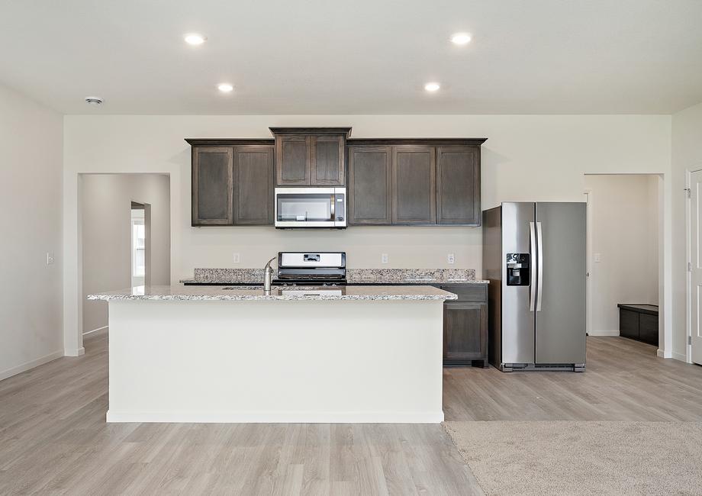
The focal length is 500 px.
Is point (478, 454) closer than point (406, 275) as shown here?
Yes

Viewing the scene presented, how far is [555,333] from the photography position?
15.7ft

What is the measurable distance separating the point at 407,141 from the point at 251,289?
2.45m

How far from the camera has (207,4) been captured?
2.97 metres

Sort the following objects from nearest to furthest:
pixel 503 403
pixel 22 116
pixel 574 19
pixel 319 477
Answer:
pixel 319 477 < pixel 574 19 < pixel 503 403 < pixel 22 116

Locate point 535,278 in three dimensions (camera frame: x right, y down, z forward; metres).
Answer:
(1.74, 0.29, 4.71)

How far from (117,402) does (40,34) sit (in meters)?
2.54

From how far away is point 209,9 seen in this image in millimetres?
3031

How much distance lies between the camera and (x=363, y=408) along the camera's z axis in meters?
3.31

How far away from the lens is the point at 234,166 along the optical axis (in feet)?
16.9

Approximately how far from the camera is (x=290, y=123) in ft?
18.0

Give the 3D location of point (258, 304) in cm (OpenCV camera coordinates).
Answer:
(-62, 37, 332)

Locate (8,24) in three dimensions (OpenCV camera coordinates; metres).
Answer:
(-2.22, -1.45, 3.23)

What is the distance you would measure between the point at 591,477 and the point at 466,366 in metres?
2.47

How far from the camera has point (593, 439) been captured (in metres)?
3.01

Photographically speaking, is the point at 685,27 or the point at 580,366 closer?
the point at 685,27

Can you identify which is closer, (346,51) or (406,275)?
(346,51)

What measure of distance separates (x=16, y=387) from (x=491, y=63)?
15.4ft

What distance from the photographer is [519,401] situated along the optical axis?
3801mm

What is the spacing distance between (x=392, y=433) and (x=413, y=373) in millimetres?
412

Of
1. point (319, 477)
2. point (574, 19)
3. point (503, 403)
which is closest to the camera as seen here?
point (319, 477)

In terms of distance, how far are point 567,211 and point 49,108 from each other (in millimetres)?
5311

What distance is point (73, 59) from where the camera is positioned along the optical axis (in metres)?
3.84
